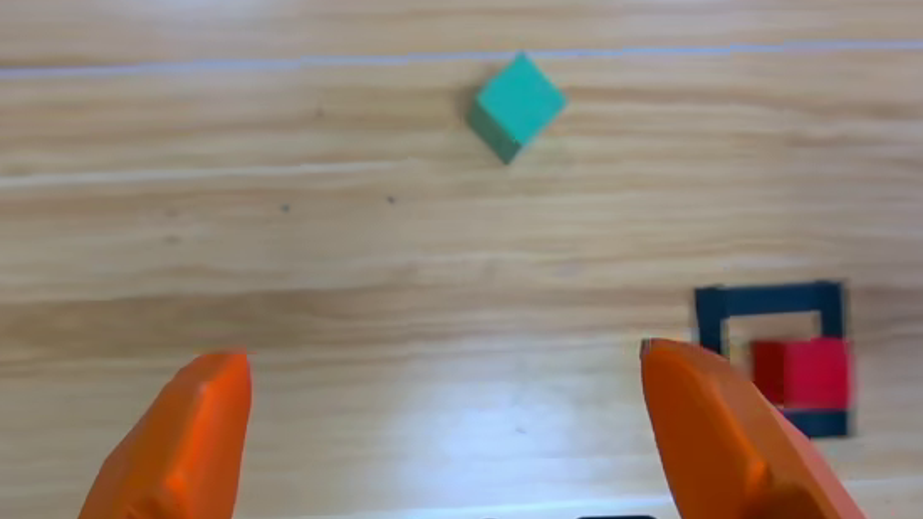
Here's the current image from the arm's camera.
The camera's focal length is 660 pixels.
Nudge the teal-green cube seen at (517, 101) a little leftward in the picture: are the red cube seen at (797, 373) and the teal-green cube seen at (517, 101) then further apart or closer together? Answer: Further apart
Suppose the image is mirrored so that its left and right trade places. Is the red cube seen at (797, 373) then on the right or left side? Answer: Left
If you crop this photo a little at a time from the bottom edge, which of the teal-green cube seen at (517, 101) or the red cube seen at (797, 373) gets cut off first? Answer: The red cube
